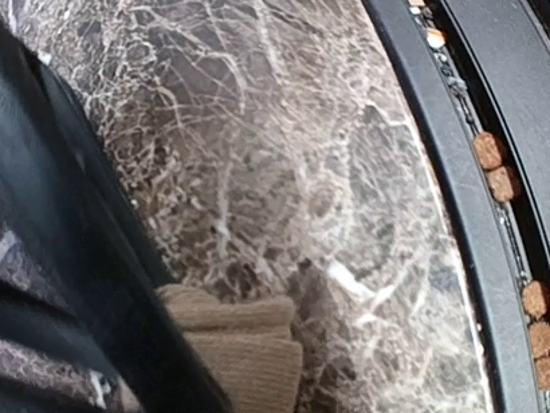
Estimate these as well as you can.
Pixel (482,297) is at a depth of 0.09 metres.
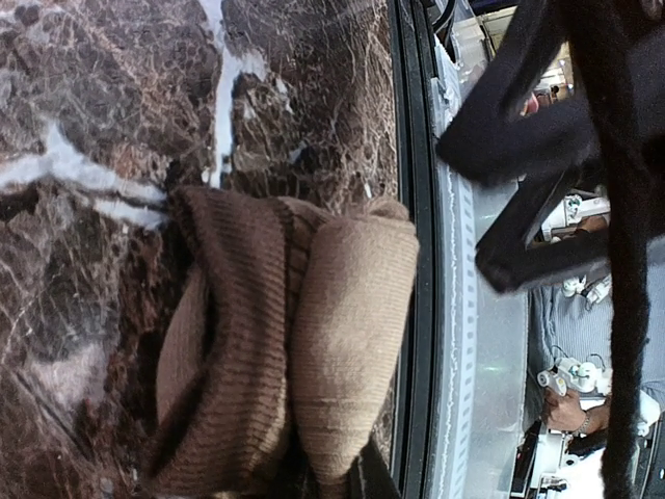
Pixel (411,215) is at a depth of 0.18 metres.
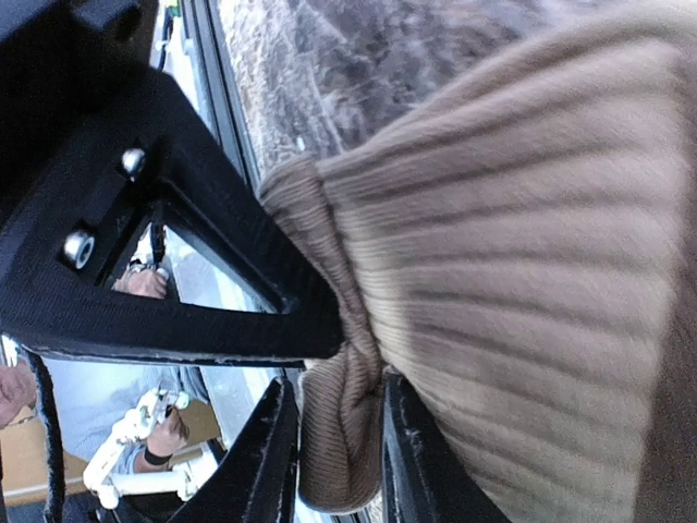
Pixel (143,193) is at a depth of 0.08 metres.
